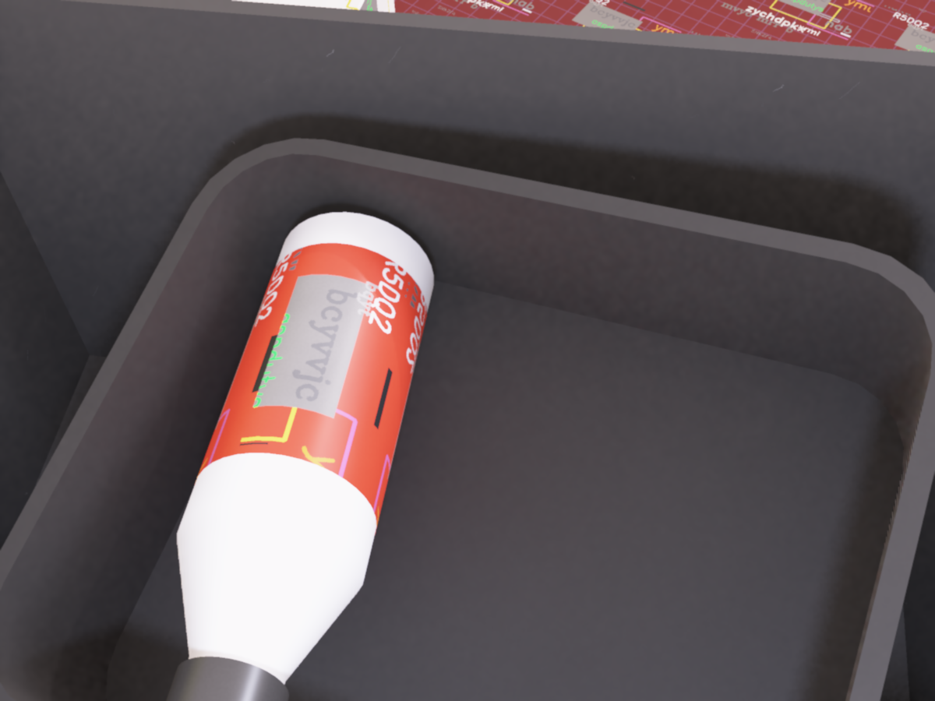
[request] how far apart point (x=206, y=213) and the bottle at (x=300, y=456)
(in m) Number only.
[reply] 0.101
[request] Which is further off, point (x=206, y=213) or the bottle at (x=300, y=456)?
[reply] point (x=206, y=213)
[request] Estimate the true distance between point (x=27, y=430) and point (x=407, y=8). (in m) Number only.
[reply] 1.791
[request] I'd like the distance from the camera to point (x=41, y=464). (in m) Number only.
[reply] 0.549
